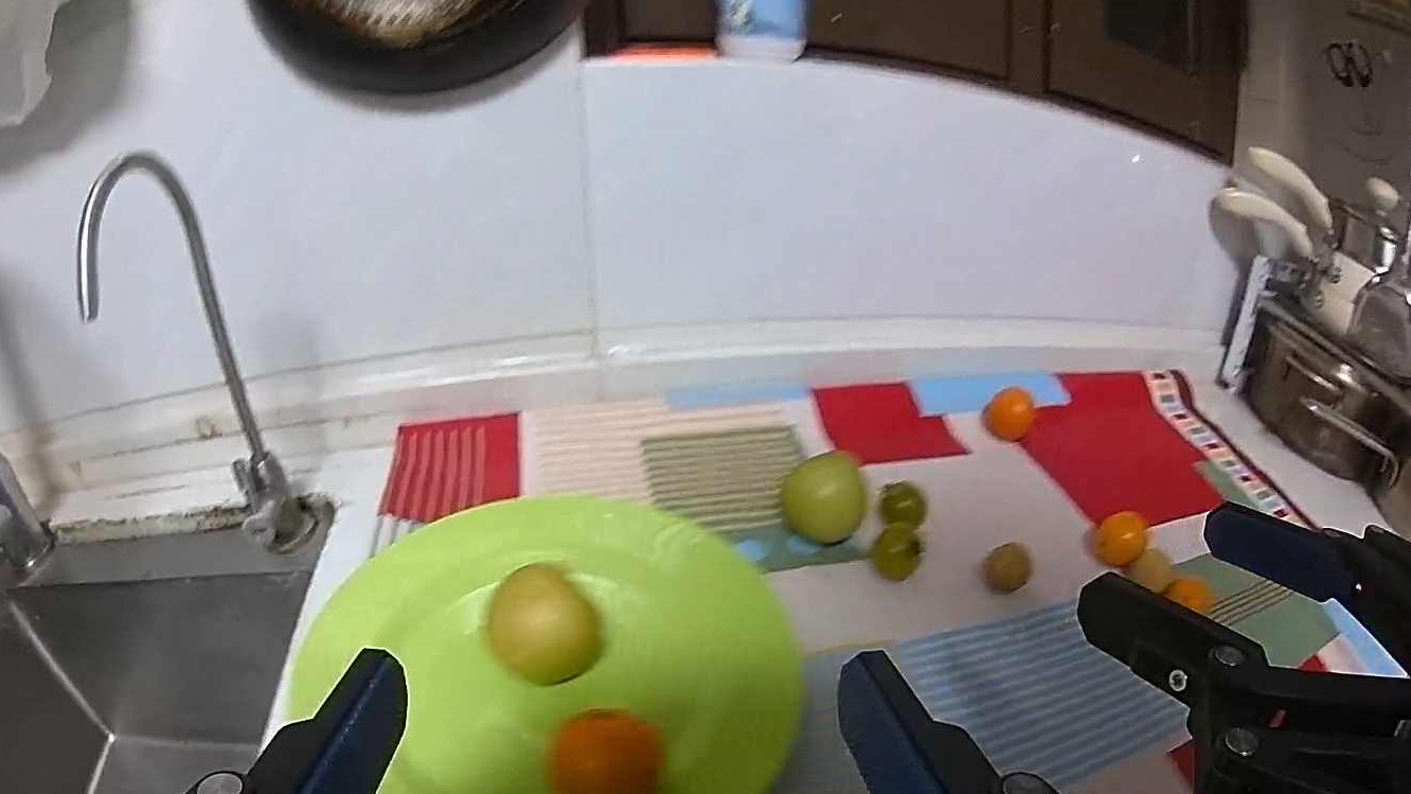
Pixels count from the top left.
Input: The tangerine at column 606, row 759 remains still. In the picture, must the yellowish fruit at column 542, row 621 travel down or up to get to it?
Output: down
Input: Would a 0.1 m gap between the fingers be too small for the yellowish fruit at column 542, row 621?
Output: nope
